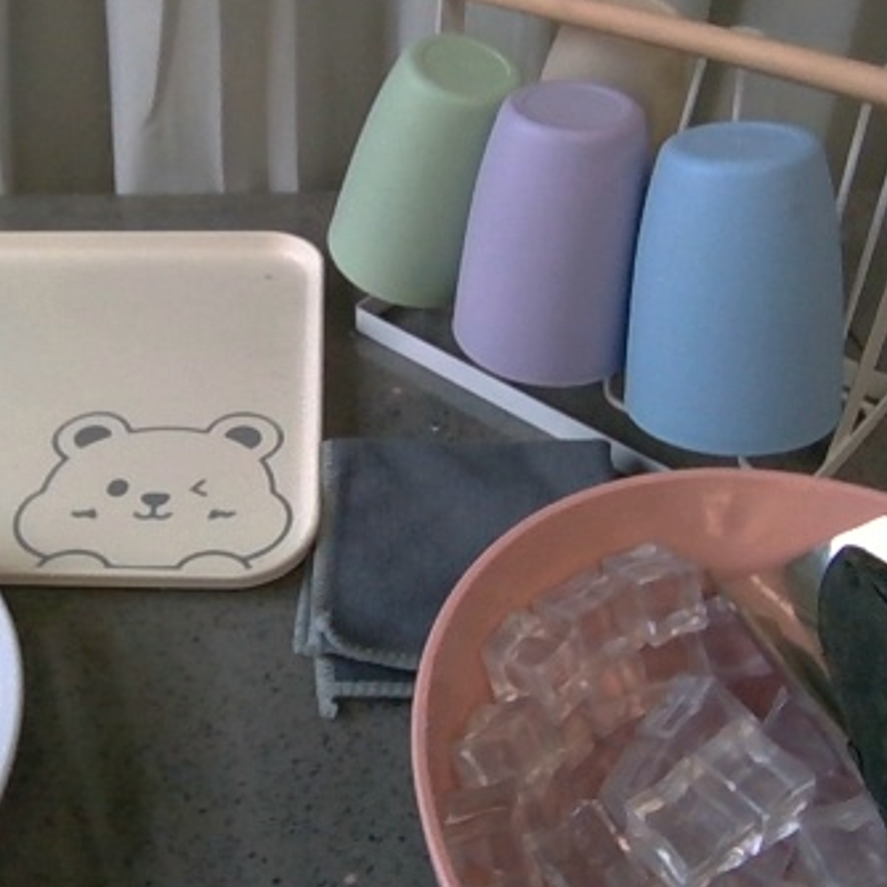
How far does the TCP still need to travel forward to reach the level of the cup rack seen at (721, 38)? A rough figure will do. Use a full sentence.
Counting only the direction the gripper points, the cup rack is ahead of the jaw tips by 360 millimetres.
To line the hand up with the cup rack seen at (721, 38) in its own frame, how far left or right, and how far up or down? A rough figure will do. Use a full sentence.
To line the gripper up with the cup rack seen at (721, 38) in its own frame, it should move 165 millimetres right and 41 millimetres down.
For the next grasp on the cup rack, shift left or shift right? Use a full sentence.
In this image, the cup rack sits on the gripper's right.
